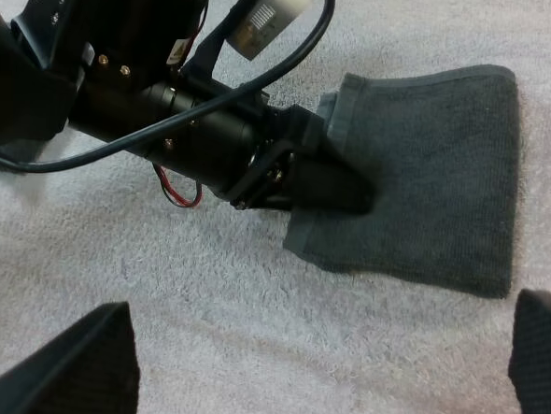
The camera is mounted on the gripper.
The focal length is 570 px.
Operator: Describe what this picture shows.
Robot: A black robot arm reaches in from the upper left to a folded dark grey cloth lying on a pale, fluffy fabric surface, with another gripper's dark fingers at the lower edges.
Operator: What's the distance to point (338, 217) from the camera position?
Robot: 40.7 cm
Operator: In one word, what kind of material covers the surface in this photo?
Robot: Fabric
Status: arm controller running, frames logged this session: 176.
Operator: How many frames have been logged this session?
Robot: 176 frames have been logged this session.
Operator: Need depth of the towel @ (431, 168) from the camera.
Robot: 39.7 cm
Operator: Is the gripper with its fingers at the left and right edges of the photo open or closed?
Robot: It is open.
